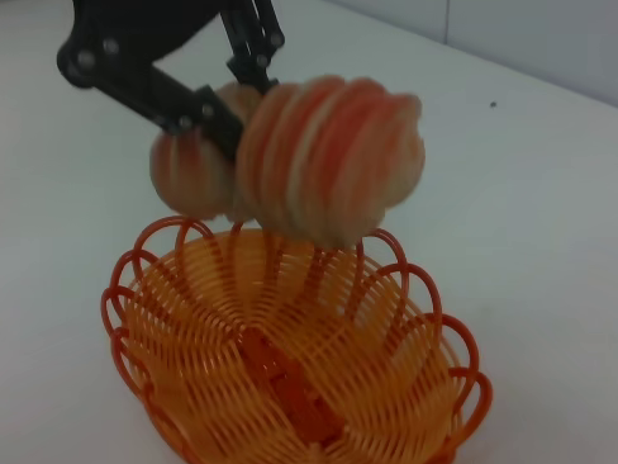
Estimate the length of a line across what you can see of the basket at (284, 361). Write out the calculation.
True span ≈ 12.2 cm
Edge pixels: (168, 442), (413, 265)
Span in the image = √((413 − 168)² + (442 − 265)²) = 302 px
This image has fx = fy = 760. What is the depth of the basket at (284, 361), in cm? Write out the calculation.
Distance from the camera = focal length × true span ÷ span in the image = 760 × 12.2 ÷ 302 = 30.7 cm
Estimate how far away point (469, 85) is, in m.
0.576
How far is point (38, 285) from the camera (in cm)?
40.1
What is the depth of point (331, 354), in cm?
32.8
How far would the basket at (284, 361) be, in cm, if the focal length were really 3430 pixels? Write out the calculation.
Distance from the camera = focal length × true span ÷ span in the image = 3430 × 12.2 ÷ 302 = 138.6 cm
